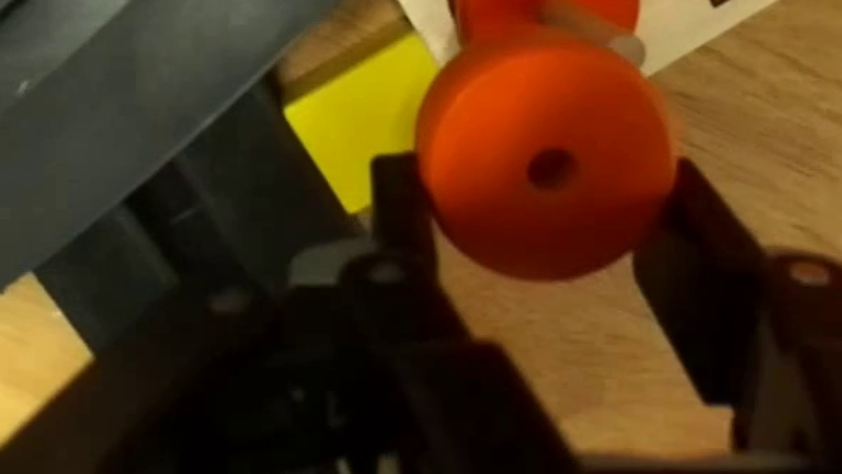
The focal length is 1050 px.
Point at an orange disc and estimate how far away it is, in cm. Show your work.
Position in the image: (543, 115)
Endpoints: (503, 35), (589, 271)
Size in pixels = sqrt((589 - 503)^2 + (271 - 35)^2) = 251 px
Real size ≈ 3.8 cm
Distance from the camera = focal length * real size / size in pixels = 1050 * 3.8 / 251 = 15.9 cm
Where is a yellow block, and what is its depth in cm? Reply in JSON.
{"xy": [351, 119], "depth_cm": 21.9}
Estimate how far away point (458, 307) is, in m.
0.25
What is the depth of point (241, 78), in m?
0.18
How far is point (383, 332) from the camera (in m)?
0.11
